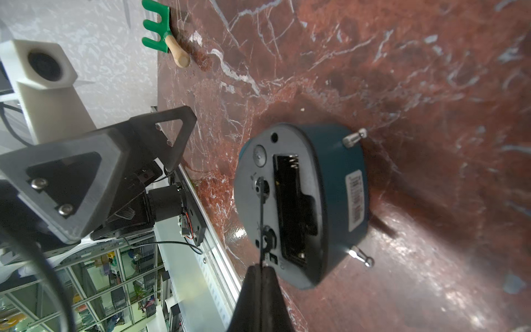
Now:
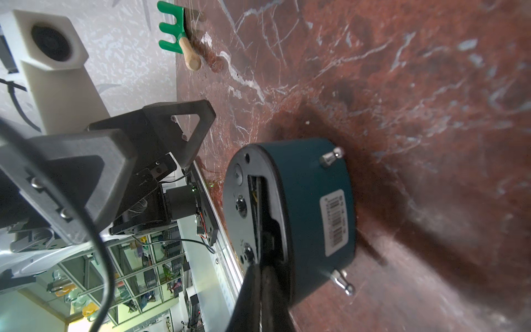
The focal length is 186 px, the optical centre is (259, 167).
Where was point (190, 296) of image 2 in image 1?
[170, 307]
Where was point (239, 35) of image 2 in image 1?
[232, 33]
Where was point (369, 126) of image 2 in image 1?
[358, 107]
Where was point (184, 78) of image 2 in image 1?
[168, 77]
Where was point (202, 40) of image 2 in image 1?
[191, 38]
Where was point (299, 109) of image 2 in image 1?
[295, 98]
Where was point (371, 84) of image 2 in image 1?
[359, 72]
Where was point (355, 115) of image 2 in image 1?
[346, 99]
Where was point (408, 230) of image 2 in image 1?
[392, 190]
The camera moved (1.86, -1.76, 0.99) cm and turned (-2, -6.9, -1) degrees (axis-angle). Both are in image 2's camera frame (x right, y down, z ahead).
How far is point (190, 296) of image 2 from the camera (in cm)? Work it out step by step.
Match in image 1: (170, 307)
Lens distortion: small, but non-square pixels can throw off triangulation
Estimated depth: about 70.2 cm
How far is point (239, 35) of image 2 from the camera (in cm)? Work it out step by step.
Match in image 1: (232, 33)
Lens distortion: small, but non-square pixels can throw off triangulation
Estimated depth: about 19.1 cm
